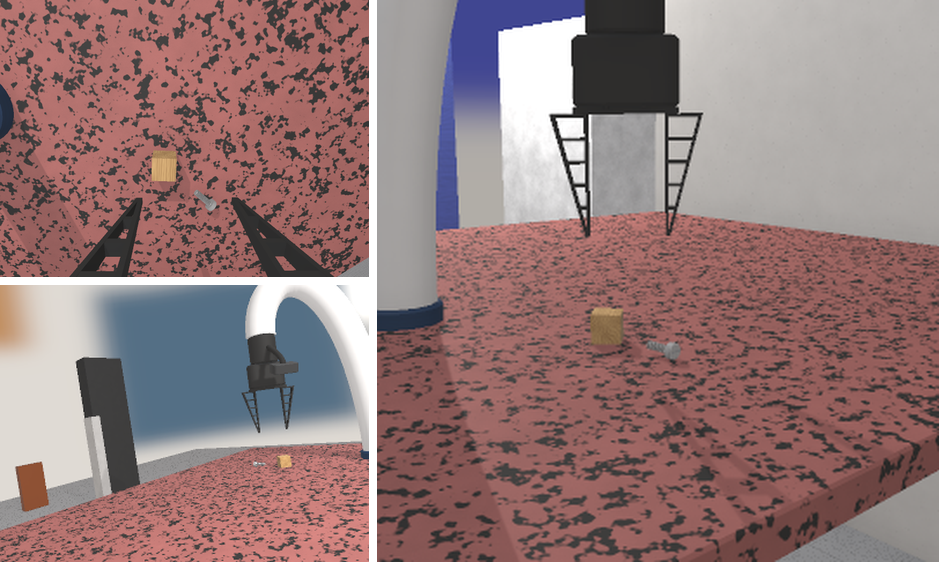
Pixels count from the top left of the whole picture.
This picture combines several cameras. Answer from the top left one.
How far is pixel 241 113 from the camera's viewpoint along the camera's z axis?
0.249 m

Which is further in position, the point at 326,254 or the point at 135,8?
the point at 326,254

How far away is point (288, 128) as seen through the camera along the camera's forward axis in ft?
0.851

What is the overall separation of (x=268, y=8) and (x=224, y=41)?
0.056 m

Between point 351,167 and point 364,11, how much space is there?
18.6 centimetres

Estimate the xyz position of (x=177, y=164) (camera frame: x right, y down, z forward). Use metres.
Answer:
(-0.011, 0.035, 0.259)

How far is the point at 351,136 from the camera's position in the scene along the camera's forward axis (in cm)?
27.0

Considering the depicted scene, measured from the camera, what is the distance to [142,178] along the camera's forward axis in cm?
25.9

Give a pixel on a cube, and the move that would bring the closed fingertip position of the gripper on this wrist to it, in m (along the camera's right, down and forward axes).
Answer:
[164,165], offset (-0.026, -0.018, 0.068)

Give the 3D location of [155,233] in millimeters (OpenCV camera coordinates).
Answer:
(-44, 138, 283)

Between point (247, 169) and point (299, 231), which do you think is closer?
point (247, 169)

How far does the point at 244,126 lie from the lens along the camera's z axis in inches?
9.99

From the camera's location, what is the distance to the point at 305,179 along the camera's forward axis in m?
0.281

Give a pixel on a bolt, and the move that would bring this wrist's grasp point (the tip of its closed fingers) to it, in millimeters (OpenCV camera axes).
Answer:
[207, 202], offset (28, 35, 106)

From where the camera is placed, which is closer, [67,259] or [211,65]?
[211,65]

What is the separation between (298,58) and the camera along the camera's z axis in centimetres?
23.8

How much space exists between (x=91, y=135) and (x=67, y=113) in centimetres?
3.8

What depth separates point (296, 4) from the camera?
0.734ft

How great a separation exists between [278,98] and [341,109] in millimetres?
80
